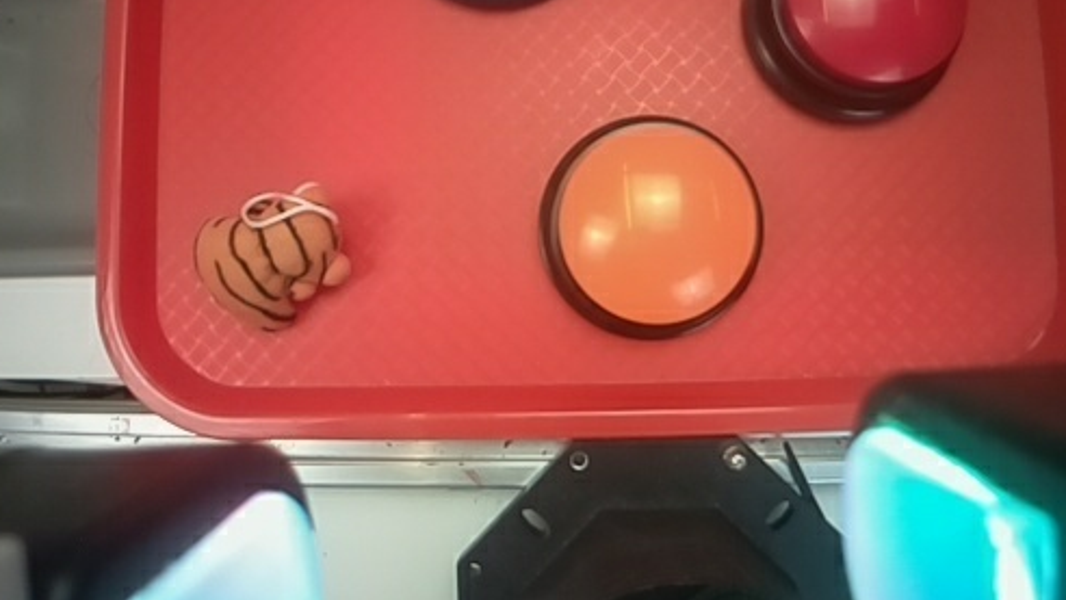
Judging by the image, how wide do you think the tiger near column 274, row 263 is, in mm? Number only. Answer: 54
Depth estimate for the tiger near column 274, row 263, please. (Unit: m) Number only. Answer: 0.260
